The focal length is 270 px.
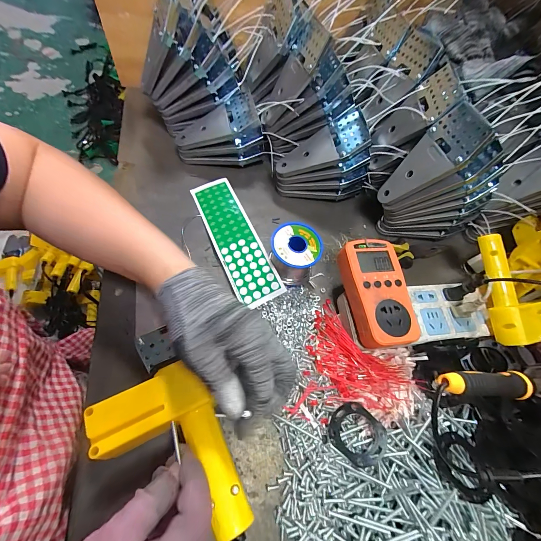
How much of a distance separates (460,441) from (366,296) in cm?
17.8

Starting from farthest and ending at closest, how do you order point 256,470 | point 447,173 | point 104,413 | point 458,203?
point 458,203
point 447,173
point 256,470
point 104,413

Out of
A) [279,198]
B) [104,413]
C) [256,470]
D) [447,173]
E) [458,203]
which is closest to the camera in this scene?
[104,413]

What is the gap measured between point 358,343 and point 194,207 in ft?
1.005

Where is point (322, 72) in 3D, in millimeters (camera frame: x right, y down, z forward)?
(68, -262, 359)

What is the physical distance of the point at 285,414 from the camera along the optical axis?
0.993 ft

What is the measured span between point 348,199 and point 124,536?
483 millimetres

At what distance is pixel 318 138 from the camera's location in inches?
16.05

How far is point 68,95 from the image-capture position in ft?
5.735

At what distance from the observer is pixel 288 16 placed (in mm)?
387

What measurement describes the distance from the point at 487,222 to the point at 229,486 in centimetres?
50.9

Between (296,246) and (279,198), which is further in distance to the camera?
(279,198)

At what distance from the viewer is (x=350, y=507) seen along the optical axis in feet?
0.886

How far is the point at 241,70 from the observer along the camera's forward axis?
1.576 feet

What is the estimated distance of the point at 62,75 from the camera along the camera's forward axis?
74.80 inches

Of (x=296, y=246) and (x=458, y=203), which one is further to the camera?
(x=458, y=203)

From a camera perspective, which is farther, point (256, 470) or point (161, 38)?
point (161, 38)

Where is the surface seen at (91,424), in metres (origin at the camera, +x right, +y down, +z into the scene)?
(-0.155, 0.134, 0.236)

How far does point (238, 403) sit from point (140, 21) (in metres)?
0.598

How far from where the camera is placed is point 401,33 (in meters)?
0.404

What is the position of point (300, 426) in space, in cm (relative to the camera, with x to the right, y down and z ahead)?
(3.3, 17.1, 29.8)

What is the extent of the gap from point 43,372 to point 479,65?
0.614 m

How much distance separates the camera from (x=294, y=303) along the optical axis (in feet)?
1.184
